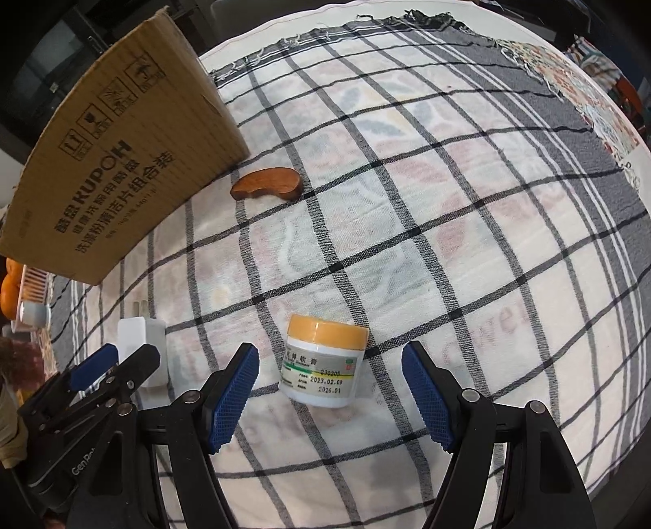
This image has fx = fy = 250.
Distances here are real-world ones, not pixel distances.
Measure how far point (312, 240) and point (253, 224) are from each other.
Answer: 47 millimeters
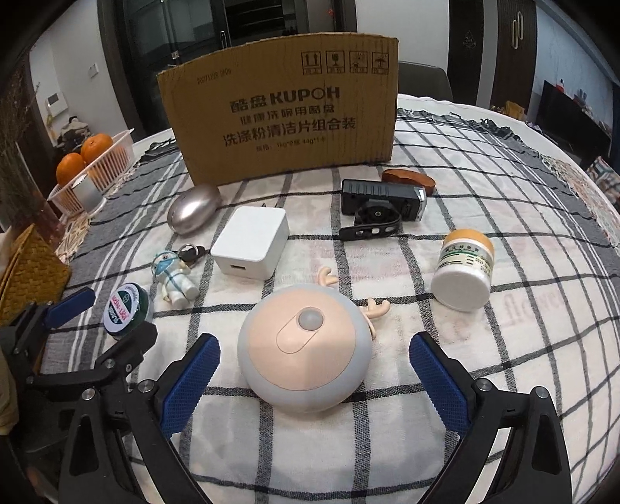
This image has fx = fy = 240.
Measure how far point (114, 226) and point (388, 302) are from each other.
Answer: 341 millimeters
